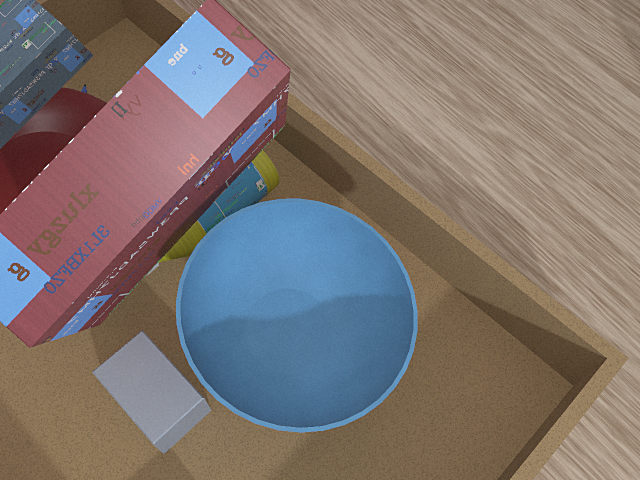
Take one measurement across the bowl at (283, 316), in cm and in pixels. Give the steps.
Actual size ≈ 16.9 cm
Endpoints: (176, 316), (416, 316)
Size in pixels = 416 − 176 = 240 px
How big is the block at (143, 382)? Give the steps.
Actual size ≈ 8.1 cm
Endpoints: (117, 352), (187, 431)
Size in pixels = √((187 − 117)² + (431 − 352)²) = 106 px
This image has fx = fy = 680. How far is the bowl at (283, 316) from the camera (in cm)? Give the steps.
Distance = focal length × actual size / size in pixels = 680 × 16.9 / 240 = 47.9 cm
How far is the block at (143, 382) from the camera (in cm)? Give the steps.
Distance = focal length × actual size / size in pixels = 680 × 8.1 / 106 = 52.0 cm
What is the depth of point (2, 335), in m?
0.564
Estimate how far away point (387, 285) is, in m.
0.514
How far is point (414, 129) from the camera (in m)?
0.667
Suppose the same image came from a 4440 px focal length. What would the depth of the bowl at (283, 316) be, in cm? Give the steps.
Distance = focal length × actual size / size in pixels = 4440 × 16.9 / 240 = 312.6 cm
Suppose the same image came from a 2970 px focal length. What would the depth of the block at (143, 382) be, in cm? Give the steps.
Distance = focal length × actual size / size in pixels = 2970 × 8.1 / 106 = 227.0 cm
